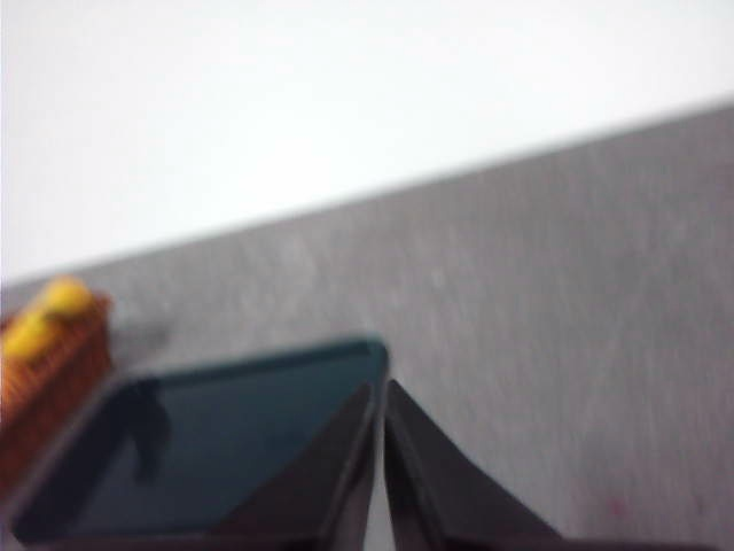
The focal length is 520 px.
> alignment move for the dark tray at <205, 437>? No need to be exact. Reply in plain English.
Shift it 13cm to the left and 18cm down.
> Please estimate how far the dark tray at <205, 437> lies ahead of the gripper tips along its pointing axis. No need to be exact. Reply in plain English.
21cm ahead.
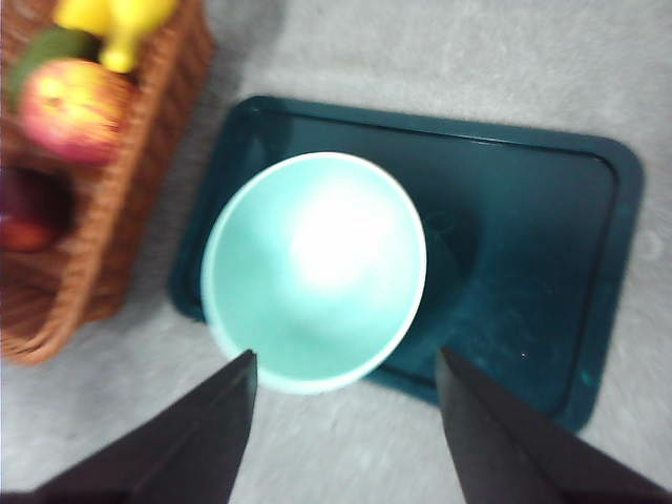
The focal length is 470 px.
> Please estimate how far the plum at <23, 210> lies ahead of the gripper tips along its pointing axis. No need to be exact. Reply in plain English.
21cm ahead.
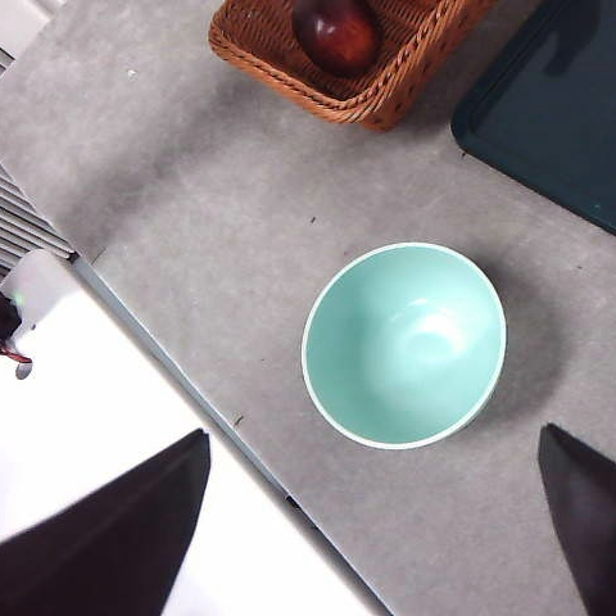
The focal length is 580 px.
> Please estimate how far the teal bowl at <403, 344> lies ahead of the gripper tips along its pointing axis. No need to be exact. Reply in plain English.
24cm ahead.
